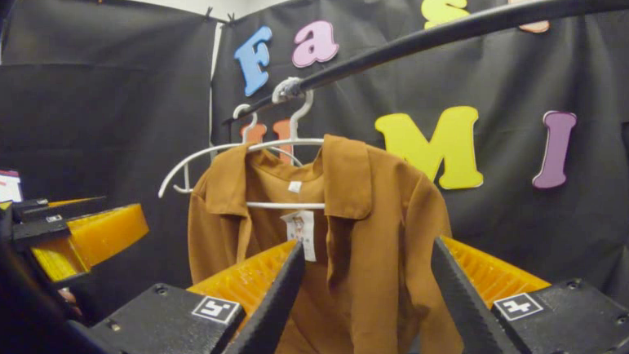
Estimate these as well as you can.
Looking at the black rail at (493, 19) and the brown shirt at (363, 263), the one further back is the brown shirt.
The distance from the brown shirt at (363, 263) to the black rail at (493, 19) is 338 mm.
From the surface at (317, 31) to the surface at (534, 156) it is 1042 mm.
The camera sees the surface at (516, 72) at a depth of 627 mm.
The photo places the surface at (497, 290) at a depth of 80 mm.
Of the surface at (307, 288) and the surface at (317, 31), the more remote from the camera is the surface at (317, 31).
